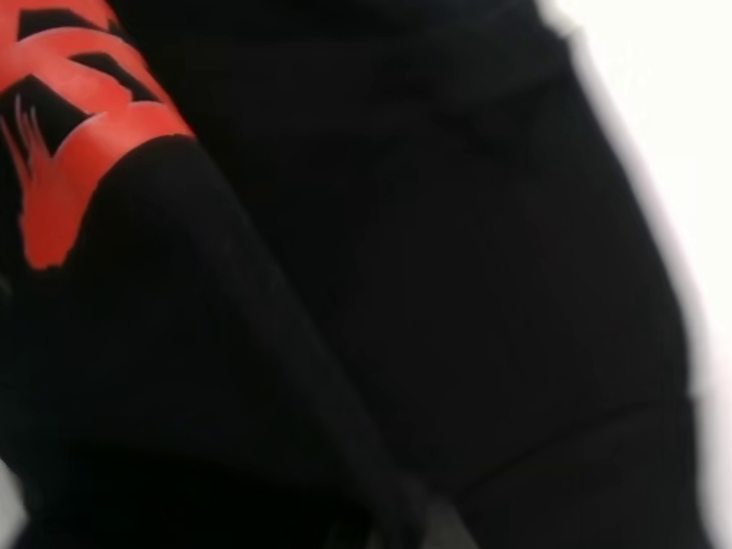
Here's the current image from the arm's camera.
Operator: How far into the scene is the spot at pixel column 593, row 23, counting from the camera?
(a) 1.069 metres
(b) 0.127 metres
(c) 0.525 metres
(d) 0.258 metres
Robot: (d) 0.258 metres
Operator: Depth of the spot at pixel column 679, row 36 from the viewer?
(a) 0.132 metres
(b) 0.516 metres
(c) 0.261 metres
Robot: (c) 0.261 metres
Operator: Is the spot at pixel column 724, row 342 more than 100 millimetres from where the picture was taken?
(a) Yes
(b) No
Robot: (a) Yes
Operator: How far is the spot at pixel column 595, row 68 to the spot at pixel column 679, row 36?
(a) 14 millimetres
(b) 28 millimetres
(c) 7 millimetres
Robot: (b) 28 millimetres
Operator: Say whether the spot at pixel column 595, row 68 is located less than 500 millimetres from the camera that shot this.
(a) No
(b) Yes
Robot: (b) Yes
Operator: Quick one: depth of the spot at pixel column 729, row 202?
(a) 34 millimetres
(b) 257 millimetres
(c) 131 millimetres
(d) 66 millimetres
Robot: (b) 257 millimetres
